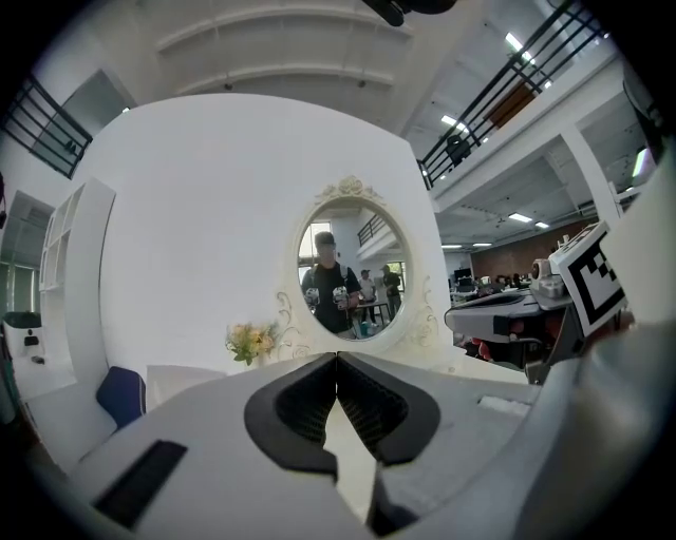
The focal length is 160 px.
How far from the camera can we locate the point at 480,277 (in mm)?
4972

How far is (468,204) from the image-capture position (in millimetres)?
2501

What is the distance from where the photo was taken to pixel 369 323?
59.7 centimetres

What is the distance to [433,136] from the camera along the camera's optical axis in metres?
3.223

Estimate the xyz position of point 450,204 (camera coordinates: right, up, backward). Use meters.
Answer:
(2.035, 1.201, -2.402)

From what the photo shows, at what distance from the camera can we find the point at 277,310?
0.519 meters

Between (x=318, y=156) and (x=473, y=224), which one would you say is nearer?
(x=318, y=156)

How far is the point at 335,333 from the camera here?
0.553 m

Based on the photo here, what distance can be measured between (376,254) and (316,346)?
42.7cm

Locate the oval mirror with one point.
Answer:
(349, 269)

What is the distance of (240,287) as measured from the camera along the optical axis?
51.0 centimetres

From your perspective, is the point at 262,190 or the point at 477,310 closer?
the point at 477,310

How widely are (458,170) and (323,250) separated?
9.871 ft

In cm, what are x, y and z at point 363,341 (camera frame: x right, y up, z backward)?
(9.9, -26.6, -56.5)

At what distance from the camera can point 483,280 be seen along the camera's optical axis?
15.530 ft

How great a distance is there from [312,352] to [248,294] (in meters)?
0.299

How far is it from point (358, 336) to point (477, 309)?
497mm

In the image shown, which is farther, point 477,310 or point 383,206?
point 383,206
